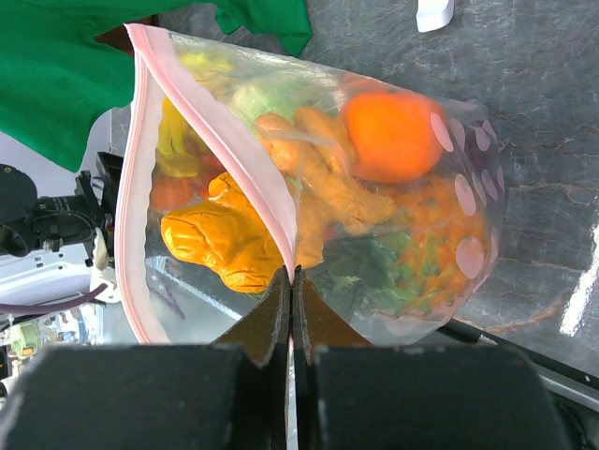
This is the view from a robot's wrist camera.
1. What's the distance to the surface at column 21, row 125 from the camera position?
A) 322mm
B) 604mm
A
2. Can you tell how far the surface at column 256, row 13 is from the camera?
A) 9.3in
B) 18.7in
B
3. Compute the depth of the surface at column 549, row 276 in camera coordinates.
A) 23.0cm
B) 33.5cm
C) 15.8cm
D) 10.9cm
B
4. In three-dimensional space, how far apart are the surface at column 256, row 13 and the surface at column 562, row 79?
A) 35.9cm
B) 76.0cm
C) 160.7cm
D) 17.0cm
A
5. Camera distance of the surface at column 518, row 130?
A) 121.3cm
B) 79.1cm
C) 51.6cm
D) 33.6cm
D
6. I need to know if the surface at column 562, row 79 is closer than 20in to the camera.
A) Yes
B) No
A
